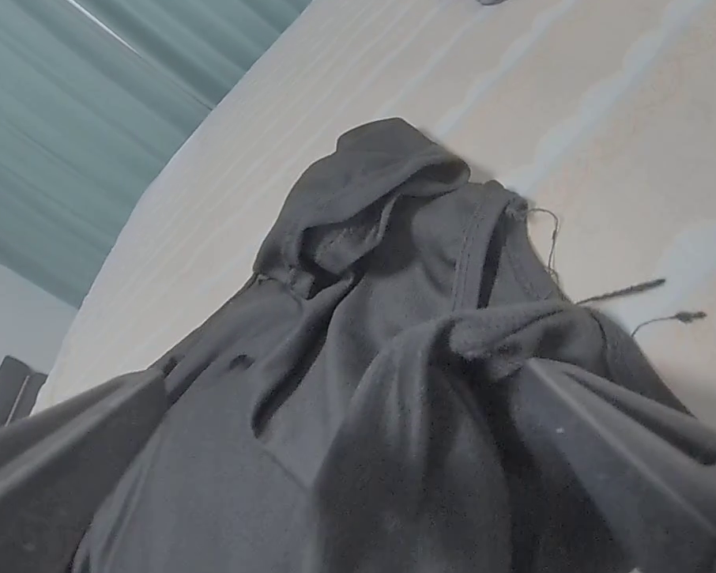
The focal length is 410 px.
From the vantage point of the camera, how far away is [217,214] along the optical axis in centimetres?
46.1

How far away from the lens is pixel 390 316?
0.605 ft

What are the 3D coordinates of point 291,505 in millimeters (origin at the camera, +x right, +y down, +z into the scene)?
(-27, 95, 173)

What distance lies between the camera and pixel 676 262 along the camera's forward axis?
0.107m

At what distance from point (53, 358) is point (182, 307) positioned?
2.275m

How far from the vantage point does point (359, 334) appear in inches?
7.40

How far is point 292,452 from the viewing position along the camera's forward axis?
0.183 meters

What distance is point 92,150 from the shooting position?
4.929 ft

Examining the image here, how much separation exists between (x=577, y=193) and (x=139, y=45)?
1621mm

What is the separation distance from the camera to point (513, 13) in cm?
21.4

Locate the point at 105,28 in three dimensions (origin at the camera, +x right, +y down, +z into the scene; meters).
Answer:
(-0.944, -0.894, 1.133)

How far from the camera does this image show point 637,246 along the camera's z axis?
0.387ft

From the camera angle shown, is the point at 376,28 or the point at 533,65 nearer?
the point at 533,65

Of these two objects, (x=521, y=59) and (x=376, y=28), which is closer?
(x=521, y=59)

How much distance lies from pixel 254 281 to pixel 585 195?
213 millimetres

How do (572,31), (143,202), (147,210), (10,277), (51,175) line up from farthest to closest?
1. (10,277)
2. (51,175)
3. (143,202)
4. (147,210)
5. (572,31)

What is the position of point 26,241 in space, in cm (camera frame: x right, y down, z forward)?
(-179.5, -13.7, 183.7)

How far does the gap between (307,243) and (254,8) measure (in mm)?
1404

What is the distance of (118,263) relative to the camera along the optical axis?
0.905 meters

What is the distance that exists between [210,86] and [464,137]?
148.5 centimetres

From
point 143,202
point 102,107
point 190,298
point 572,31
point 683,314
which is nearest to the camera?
point 683,314

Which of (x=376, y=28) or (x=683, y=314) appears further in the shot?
(x=376, y=28)

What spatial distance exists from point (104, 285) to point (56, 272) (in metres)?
1.573
